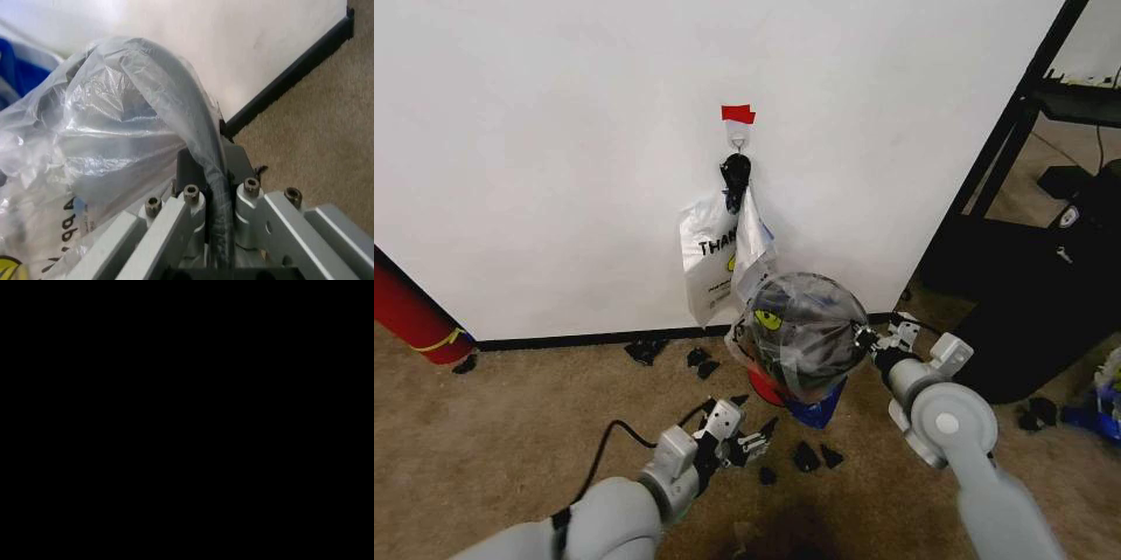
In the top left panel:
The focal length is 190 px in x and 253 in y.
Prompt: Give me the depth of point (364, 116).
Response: 365 millimeters.

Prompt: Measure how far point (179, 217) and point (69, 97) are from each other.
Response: roughly 128 millimeters

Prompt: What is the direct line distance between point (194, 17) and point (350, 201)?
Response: Straight line: 372 millimeters.

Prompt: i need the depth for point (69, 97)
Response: Looks like 150 millimeters.

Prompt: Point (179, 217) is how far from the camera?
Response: 72 millimeters.

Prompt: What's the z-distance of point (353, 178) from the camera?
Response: Approximately 346 millimeters.

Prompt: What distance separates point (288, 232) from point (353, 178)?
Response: Somewhere around 397 millimeters.

